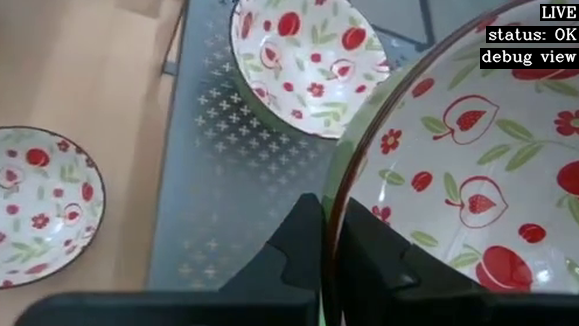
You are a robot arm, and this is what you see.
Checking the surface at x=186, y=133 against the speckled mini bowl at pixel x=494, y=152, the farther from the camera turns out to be the surface at x=186, y=133.
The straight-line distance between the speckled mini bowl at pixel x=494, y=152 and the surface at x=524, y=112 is 1.7 cm.
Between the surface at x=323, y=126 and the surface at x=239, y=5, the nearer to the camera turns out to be the surface at x=239, y=5.
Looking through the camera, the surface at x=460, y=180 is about 14.1 cm away.
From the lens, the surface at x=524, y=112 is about 13.3 cm away.
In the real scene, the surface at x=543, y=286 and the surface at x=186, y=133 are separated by 20.5 cm, point to point.
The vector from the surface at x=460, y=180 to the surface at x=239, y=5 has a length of 16.6 cm.
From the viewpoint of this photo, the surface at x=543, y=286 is 14.4 cm away.
